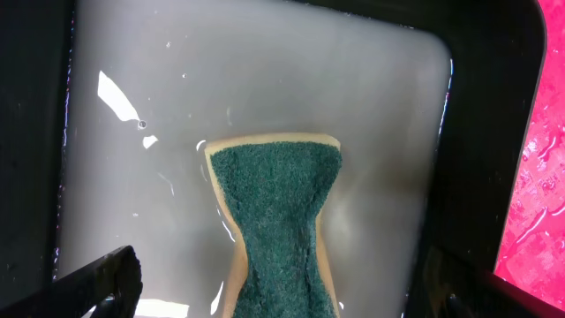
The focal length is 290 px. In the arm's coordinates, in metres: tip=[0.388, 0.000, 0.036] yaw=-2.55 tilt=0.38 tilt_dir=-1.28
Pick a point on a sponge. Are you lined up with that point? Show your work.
Sponge: at (278, 212)
Going straight down, the gripper lands at: (275, 240)
Gap right in the image ≈ 0.001 m
Gap up in the image ≈ 0.011 m
Image right, in the arm's axes = (cos(yaw), sin(yaw)) = (cos(-2.55), sin(-2.55)) = (-0.830, -0.558)
Image up, in the arm's axes = (-sin(yaw), cos(yaw)) = (0.558, -0.830)
Move = gap right * image right + gap up * image up = 0.001 * (-0.830, -0.558) + 0.011 * (0.558, -0.830) = (0.005, -0.010) m
New position = tip + move = (0.388, 0.000) + (0.005, -0.010) = (0.393, -0.010) m
Length of the move = sqrt(0.005^2 + (-0.010)^2) = 0.011 m
Lined up (within 0.02 m)? 0.011 < 0.02, so yes
